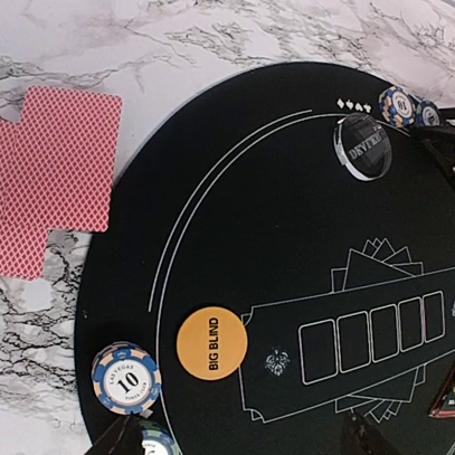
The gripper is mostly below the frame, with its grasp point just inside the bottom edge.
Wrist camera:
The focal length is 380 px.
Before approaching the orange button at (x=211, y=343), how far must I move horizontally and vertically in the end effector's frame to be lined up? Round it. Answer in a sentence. Move the gripper 2 centimetres left and 7 centimetres down.
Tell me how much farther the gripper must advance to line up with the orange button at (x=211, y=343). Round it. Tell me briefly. Something like 13 centimetres.
